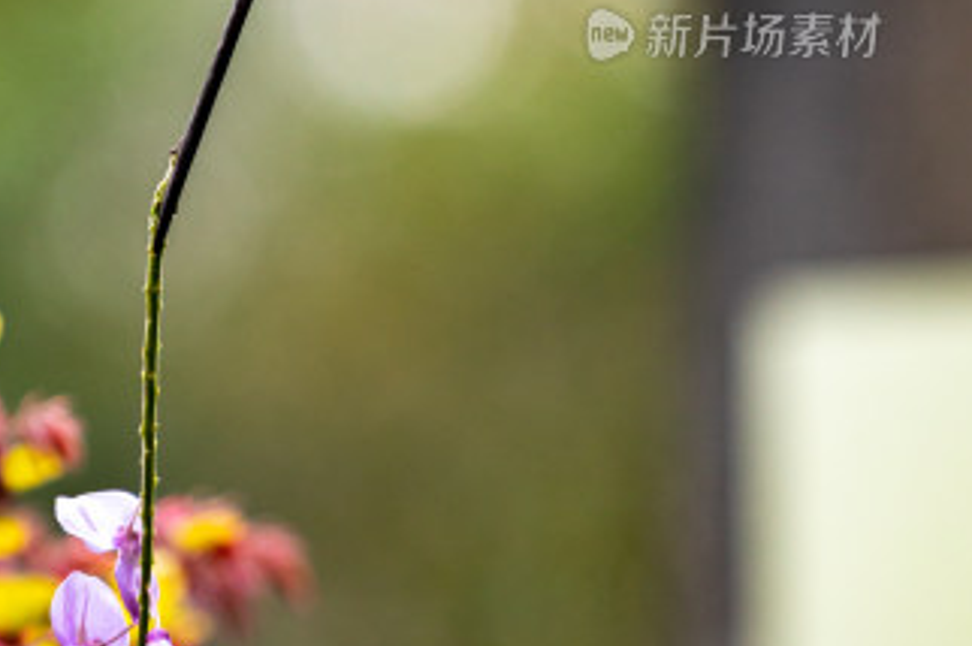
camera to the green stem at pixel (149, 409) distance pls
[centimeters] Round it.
About 66 centimeters.
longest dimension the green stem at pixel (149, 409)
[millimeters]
About 88 millimeters.
